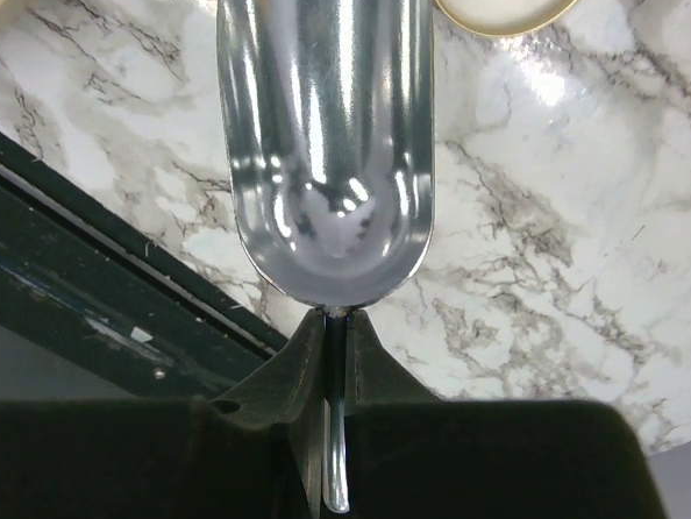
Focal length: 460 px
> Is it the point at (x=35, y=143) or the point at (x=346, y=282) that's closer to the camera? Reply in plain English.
It looks like the point at (x=346, y=282) is nearer.
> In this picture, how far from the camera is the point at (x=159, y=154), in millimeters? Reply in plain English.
The depth is 282 mm.
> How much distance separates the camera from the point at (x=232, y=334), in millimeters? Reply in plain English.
Depth: 380 mm.
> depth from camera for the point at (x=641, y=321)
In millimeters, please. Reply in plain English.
Somewhere near 355 mm.
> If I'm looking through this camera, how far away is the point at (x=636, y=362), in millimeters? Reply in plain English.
384 mm, roughly.
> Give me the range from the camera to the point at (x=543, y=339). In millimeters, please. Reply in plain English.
I'd say 369 mm.
